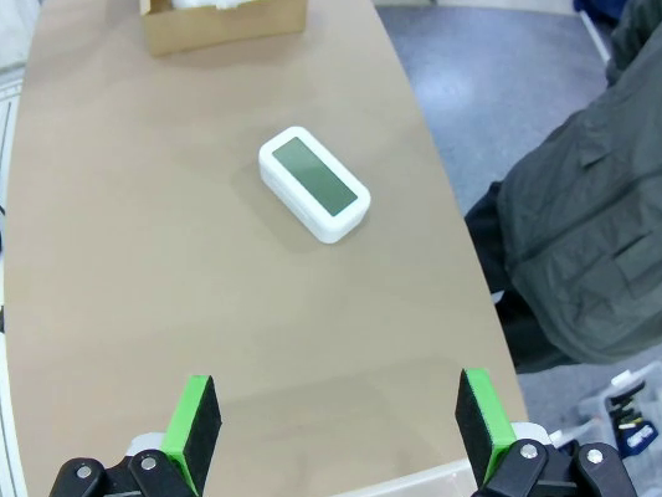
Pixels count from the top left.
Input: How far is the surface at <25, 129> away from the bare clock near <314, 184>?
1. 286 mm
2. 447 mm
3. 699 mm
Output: 2
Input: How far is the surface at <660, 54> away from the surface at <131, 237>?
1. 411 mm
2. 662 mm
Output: 2
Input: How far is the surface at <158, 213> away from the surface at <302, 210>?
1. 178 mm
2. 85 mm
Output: 1
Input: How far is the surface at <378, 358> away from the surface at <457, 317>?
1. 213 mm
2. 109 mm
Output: 2
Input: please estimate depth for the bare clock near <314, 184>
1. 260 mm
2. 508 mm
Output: 2
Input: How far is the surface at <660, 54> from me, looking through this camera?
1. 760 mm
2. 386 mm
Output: 2
